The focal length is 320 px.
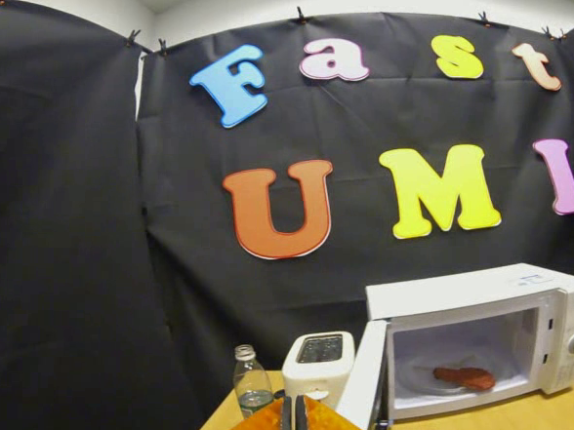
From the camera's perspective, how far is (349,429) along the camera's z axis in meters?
0.09

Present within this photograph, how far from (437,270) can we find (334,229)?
0.32 metres

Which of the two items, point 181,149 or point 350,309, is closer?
point 350,309

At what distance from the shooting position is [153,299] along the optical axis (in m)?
0.80

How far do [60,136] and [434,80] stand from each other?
3.713ft

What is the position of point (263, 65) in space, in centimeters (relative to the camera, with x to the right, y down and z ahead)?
(-8.3, -57.2, 93.4)

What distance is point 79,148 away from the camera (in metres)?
0.71

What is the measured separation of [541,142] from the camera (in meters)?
0.75

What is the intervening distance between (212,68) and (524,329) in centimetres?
117.6

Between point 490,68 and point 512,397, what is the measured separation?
1.14 metres

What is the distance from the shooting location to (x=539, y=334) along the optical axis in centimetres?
34.7

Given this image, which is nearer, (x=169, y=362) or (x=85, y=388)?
(x=85, y=388)

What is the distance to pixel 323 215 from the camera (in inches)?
33.34

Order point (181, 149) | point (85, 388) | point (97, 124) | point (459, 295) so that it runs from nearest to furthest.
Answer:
point (459, 295)
point (85, 388)
point (97, 124)
point (181, 149)

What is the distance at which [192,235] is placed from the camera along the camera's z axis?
33.81 inches

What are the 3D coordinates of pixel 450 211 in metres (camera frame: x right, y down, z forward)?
(0.468, -0.027, 0.812)

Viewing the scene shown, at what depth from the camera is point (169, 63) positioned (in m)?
0.98

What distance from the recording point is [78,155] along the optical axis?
0.70 meters

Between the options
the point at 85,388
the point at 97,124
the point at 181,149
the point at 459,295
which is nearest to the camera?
the point at 459,295

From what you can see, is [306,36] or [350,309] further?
[306,36]

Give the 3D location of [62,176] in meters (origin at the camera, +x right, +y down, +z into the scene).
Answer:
(-0.579, -0.138, 0.656)

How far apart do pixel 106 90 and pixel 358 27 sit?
2.868ft

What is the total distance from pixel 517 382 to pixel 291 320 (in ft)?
1.97
